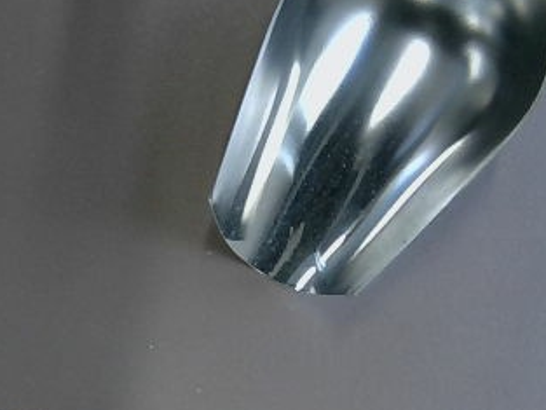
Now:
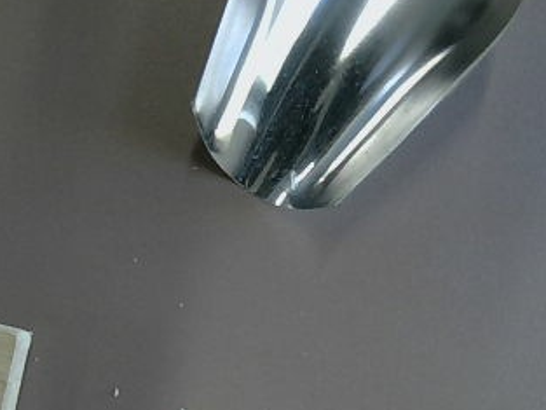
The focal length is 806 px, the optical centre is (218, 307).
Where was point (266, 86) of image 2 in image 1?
[283, 173]
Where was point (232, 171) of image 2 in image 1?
[248, 257]
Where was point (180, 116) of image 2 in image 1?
[193, 202]
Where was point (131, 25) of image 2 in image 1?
[140, 109]
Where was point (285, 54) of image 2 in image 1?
[302, 142]
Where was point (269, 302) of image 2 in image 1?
[288, 384]
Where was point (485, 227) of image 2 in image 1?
[499, 304]
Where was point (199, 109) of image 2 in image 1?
[216, 196]
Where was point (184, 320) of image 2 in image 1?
[202, 404]
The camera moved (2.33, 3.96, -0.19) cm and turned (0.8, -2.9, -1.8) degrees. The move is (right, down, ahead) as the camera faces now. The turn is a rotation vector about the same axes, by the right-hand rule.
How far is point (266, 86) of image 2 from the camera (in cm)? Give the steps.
In image 1: (283, 173)
Lens distortion: small
Corrected for the turn = (283, 173) rotated by (-0.8, 2.9, 1.8) degrees = (328, 187)
Disparity in y = 187 - 86 = 101 px
Pixels from centre = 187 - 307 = -120 px
Depth = (focal length · move down - pixels from centre · move ahead) / disparity = (806 · 3.96 - (-120) · (-0.19)) / 101 = (3191.76 - 22.8) / 101 = 3168.96 / 101 = 31.4 cm
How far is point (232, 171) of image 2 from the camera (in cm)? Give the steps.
In image 1: (248, 257)
Lens distortion: small
Corrected for the turn = (248, 257) rotated by (-0.8, 2.9, 1.8) degrees = (290, 270)
Disparity in y = 270 - 171 = 99 px
Pixels from centre = 270 - 307 = -37 px
Depth = (focal length · move down - pixels from centre · move ahead) / disparity = (806 · 3.96 - (-37) · (-0.19)) / 99 = (3191.76 - 7.03) / 99 = 3184.73 / 99 = 32.2 cm
